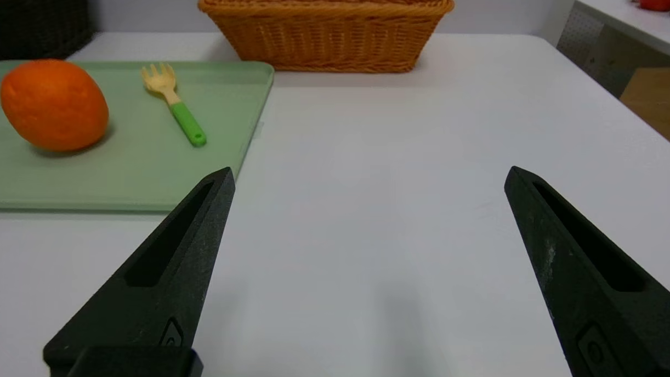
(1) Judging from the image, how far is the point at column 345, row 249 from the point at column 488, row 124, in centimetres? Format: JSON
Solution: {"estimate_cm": 22.1}
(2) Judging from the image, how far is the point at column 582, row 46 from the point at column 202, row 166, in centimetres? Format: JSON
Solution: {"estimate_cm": 104.2}
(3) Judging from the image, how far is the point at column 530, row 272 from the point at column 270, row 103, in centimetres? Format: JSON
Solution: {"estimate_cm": 30.3}
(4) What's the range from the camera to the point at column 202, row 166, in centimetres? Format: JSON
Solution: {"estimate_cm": 30.7}
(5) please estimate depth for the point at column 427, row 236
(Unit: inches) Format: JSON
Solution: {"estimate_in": 9.8}
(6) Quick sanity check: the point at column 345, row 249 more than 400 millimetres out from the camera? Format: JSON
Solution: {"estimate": false}
